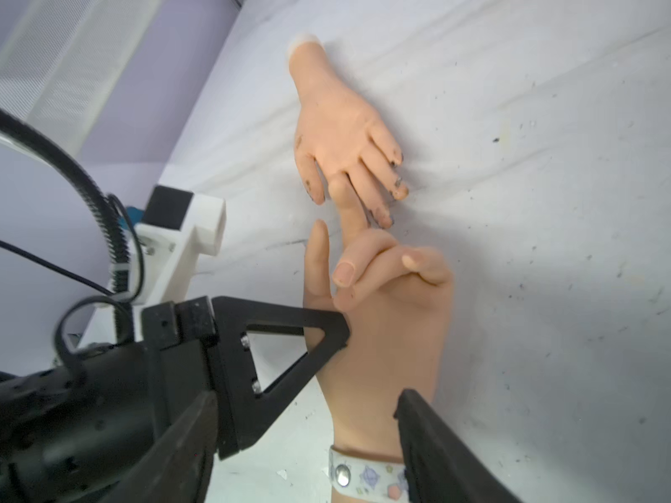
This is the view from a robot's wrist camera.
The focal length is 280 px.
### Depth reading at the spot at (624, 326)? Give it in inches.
The spot at (624, 326) lies at roughly 6.4 in from the camera.

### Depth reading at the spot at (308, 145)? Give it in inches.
The spot at (308, 145) lies at roughly 10.7 in from the camera.

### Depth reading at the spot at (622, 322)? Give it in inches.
The spot at (622, 322) lies at roughly 6.5 in from the camera.

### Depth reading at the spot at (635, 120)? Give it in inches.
The spot at (635, 120) lies at roughly 7.5 in from the camera.

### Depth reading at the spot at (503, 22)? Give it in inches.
The spot at (503, 22) lies at roughly 10.0 in from the camera.

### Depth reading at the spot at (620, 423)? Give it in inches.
The spot at (620, 423) lies at roughly 6.0 in from the camera.

